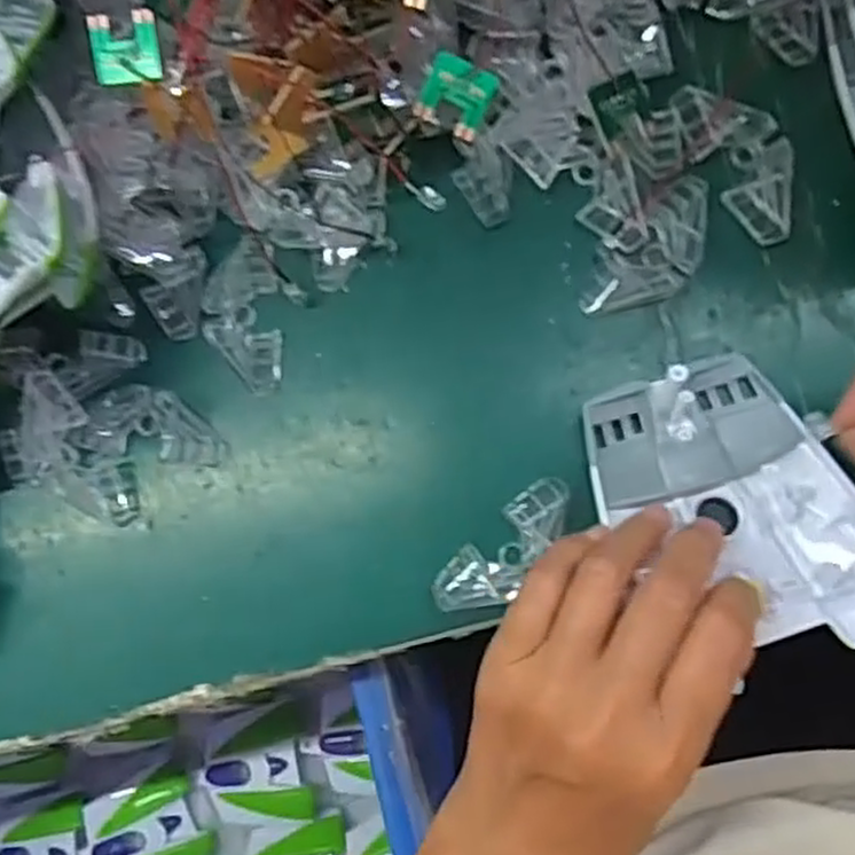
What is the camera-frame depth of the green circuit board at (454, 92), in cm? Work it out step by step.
Edges: (459, 56), (426, 122)
Real size parallel to the image plane ≈ 2.8 cm
Size in the image = √((459 - 426)² + (122 - 56)²) = 74 px
Focal length ≈ 850 px
Depth = focal length · real size / size in the image = 850 · 2.8 / 74 = 32.2 cm
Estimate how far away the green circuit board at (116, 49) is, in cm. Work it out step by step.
Edges: (131, 9), (140, 83)
Real size parallel to the image plane ≈ 2.9 cm
Size in the image = √((140 - 131)² + (83 - 9)²) = 75 px
Depth = focal length · real size / size in the image = 850 · 2.9 / 75 = 32.9 cm
